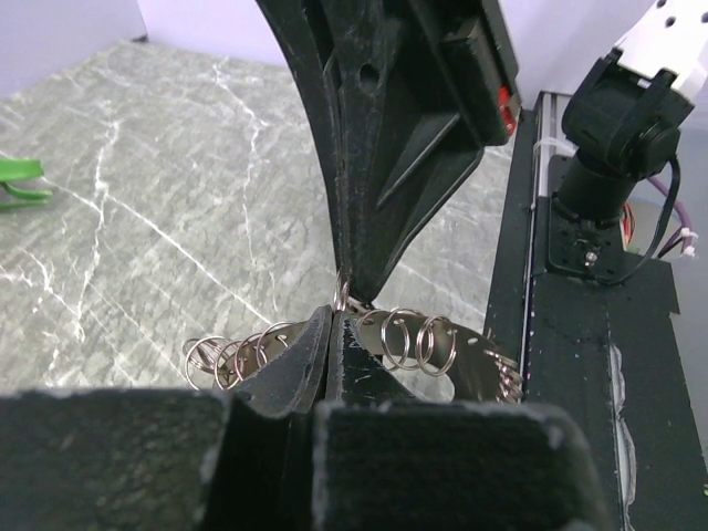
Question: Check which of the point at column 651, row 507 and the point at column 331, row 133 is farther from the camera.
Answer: the point at column 651, row 507

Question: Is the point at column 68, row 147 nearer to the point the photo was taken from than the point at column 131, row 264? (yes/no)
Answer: no

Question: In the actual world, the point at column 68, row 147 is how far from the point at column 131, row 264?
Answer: 24.5 cm

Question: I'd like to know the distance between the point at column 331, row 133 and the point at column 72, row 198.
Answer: 42.9 cm

